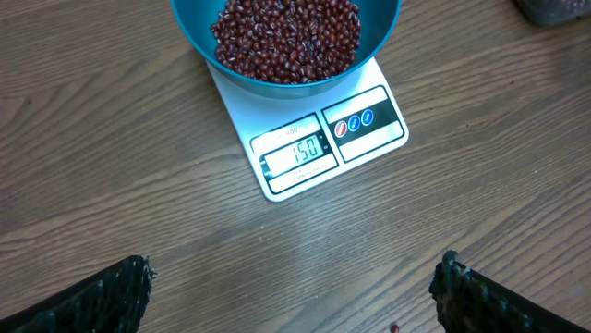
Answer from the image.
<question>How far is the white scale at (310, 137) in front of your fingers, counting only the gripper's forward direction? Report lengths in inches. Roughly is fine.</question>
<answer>The white scale at (310, 137) is 8 in ahead.</answer>
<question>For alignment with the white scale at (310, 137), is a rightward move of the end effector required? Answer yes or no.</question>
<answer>yes</answer>
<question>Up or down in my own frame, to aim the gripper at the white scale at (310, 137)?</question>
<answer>It's down in the gripper's frame.</answer>
